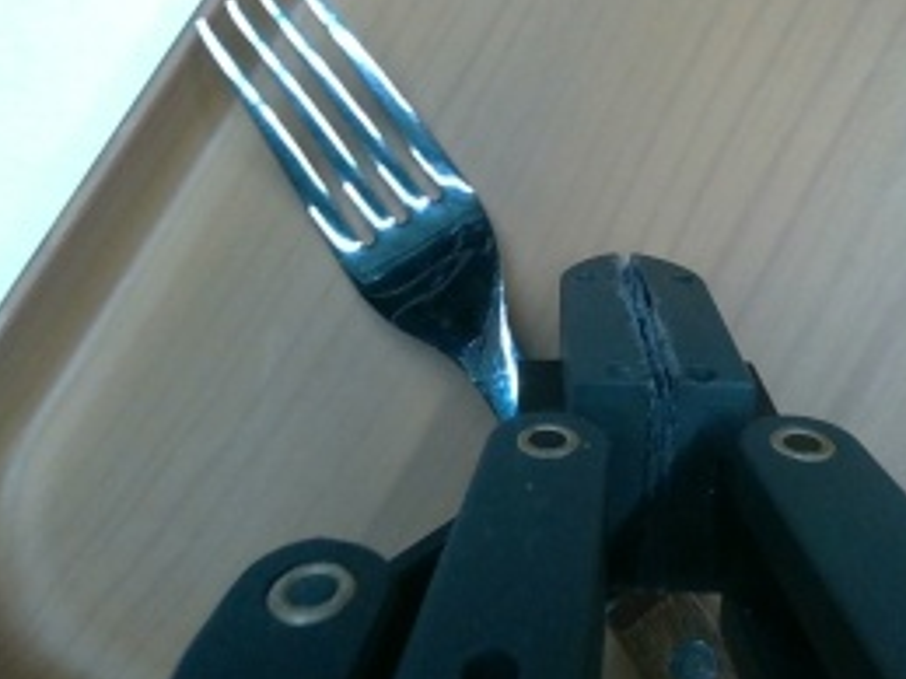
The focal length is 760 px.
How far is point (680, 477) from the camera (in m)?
0.074
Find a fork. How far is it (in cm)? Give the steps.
Pixel: (407, 232)
Edges: (327, 237), (446, 158)
Size in pixels = √((446 − 327)² + (237 − 158)²) = 143 px
Real size ≈ 2.4 cm
Distance = focal length × real size ÷ size in pixels = 760 × 2.4 ÷ 143 = 12.8 cm
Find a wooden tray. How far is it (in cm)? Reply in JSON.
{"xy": [897, 85], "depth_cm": 12.7}
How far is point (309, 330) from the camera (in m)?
0.123
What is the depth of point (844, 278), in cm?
12.0
